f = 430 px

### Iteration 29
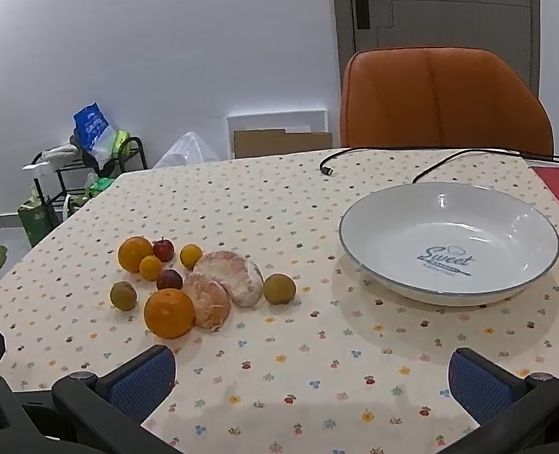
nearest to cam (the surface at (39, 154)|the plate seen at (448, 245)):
The plate seen at (448, 245).

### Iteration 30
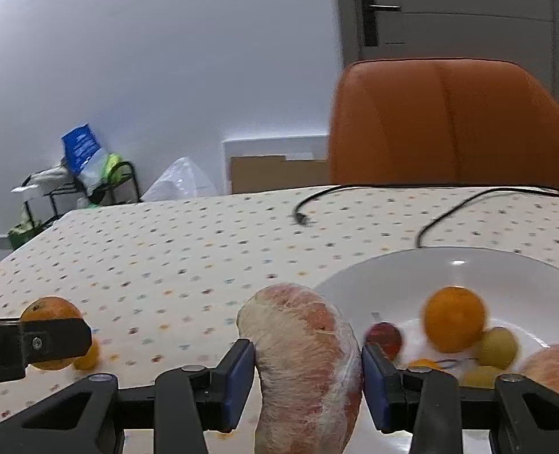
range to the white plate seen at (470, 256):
0.29 metres.
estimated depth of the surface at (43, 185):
1.88 metres.
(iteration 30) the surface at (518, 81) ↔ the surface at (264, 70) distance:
1.19 metres.

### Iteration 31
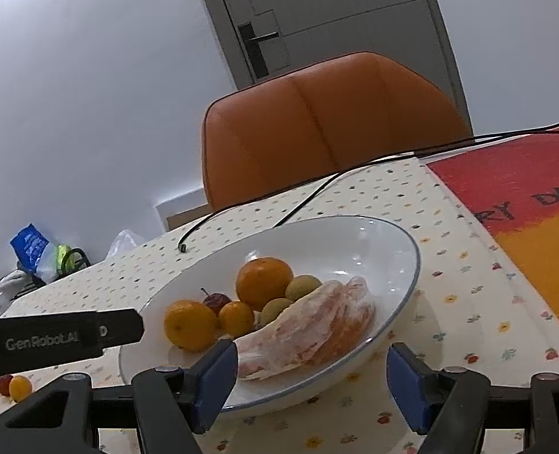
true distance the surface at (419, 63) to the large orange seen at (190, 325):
1.64 metres.
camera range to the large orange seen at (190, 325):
0.28 metres.

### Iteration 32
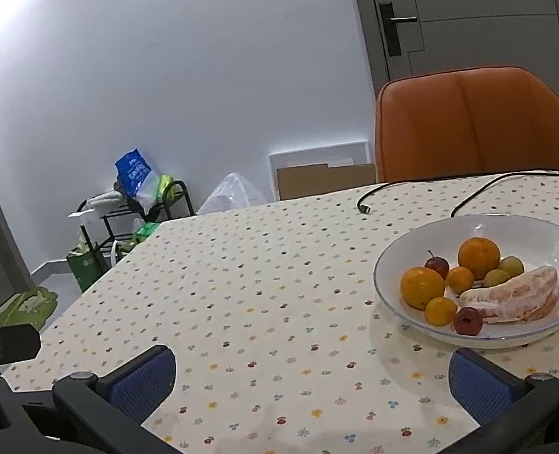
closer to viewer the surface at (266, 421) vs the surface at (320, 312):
The surface at (266, 421).
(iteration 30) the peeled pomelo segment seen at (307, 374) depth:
0.12 metres.
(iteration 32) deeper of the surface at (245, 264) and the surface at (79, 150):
The surface at (79, 150).
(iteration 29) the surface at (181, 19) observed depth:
1.76 metres.
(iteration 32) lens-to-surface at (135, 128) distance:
2.11 metres.
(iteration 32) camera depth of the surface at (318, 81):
1.79 metres.
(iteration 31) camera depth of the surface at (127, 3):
1.56 metres.
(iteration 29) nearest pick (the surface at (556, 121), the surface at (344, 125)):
The surface at (344, 125).
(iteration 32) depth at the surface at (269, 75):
1.83 metres.
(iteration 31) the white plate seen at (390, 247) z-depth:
0.28 metres.
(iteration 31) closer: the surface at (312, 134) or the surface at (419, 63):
The surface at (312, 134).
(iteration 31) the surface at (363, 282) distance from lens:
0.27 metres.
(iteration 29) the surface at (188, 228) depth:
0.52 metres.
